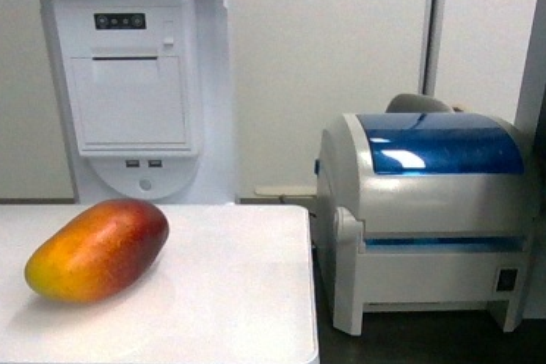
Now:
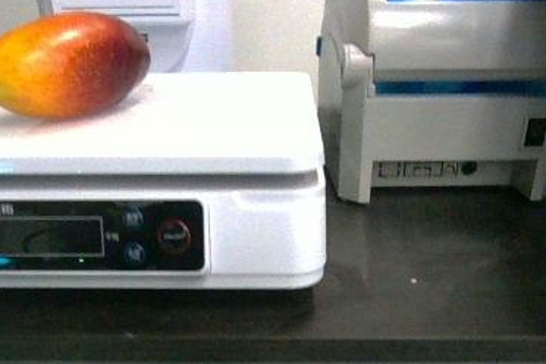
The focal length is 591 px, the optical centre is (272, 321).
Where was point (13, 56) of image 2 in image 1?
[59, 265]
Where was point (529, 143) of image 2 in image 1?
[500, 288]
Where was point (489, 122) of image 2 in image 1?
[466, 272]
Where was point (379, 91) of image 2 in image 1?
[369, 246]
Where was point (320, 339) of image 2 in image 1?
out of view
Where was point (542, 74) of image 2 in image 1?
[511, 234]
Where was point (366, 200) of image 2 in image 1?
[357, 333]
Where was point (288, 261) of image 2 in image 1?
out of view
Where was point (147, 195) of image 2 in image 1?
out of view
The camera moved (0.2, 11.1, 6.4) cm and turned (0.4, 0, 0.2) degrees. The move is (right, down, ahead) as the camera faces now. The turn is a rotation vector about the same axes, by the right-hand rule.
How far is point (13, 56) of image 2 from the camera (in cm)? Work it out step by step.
Match in image 1: (59, 265)
Lens distortion: small
Without the rotation = (59, 265) rotated by (-0.4, 0, -0.2) degrees = (59, 270)
Disparity in y = 270 - 56 = 214 px
Pixels from centre = 270 - 321 = -51 px
Depth = (focal length * move down - pixels from centre * move ahead) / disparity = (591 * 11.1 - (-51) * 6.4) / 214 = (6560.1 - (-326.4)) / 214 = 6886.5 / 214 = 32.2 cm
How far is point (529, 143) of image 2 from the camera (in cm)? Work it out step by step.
Match in image 1: (500, 288)
Lens distortion: small
Without the rotation = (500, 288) rotated by (-0.4, 0, -0.2) degrees = (500, 291)
Disparity in y = 291 - 143 = 148 px
Pixels from centre = 291 - 321 = -30 px
Depth = (focal length * move down - pixels from centre * move ahead) / disparity = (591 * 11.1 - (-30) * 6.4) / 148 = (6560.1 - (-192)) / 148 = 6752.1 / 148 = 45.6 cm
